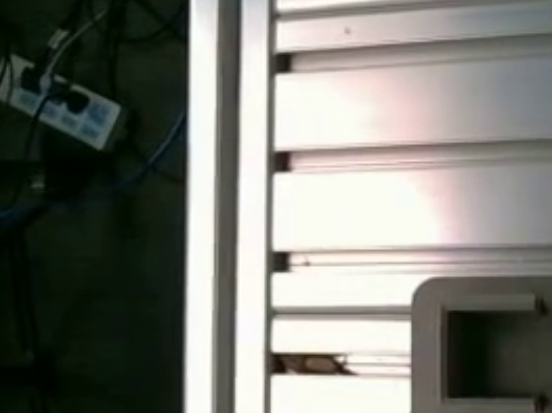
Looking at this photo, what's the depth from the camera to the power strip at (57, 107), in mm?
1288mm
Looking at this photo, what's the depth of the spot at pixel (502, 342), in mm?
279mm
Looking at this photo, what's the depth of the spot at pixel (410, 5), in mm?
319mm
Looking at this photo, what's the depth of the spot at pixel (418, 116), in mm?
311mm
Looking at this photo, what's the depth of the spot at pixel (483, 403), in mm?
246mm
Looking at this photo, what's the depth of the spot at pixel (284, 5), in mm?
335mm
